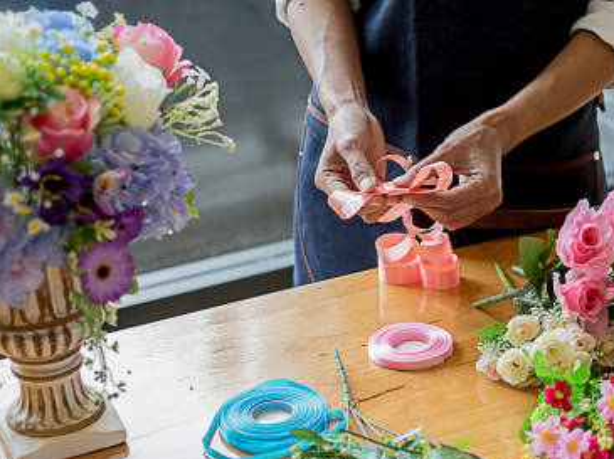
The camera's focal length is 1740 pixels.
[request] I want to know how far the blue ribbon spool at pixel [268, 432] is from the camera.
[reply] approx. 191 cm
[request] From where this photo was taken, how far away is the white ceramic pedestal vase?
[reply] approx. 190 cm
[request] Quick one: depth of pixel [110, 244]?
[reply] approx. 177 cm
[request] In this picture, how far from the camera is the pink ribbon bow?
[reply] approx. 212 cm
